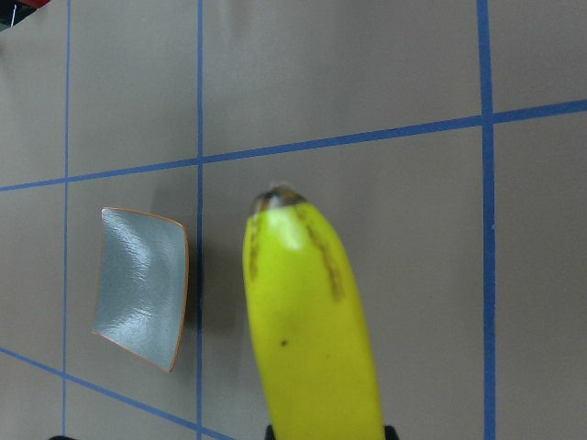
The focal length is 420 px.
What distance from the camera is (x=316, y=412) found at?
0.117m

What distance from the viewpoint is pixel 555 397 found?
14.51 inches

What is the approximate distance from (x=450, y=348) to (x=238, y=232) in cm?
31.0

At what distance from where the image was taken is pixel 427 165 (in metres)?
0.437

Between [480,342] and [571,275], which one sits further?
[480,342]

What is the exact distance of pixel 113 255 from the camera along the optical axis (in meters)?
0.671

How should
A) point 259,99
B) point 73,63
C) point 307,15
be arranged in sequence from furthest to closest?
point 73,63 > point 259,99 > point 307,15

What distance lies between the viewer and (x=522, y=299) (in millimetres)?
385

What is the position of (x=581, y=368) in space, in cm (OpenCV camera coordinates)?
(24.4, 12.8, 35.8)

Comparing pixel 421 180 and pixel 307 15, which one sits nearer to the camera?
pixel 421 180

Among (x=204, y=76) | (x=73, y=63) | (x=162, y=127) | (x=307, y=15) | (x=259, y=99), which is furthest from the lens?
(x=73, y=63)

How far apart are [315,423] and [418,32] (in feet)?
1.419

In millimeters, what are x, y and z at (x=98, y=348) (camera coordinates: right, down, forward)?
(-369, 246, 799)

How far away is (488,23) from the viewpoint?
1.329ft

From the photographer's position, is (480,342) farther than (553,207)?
Yes

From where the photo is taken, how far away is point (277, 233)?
0.116m

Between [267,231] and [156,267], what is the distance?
20.89 inches

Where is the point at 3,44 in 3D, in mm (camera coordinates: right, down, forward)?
(-749, -449, 1083)

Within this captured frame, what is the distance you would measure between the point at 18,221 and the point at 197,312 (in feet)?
2.139

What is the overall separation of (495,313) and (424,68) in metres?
0.255

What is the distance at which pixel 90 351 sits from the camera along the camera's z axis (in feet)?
2.671

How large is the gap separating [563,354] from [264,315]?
358 millimetres

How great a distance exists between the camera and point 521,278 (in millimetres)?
386
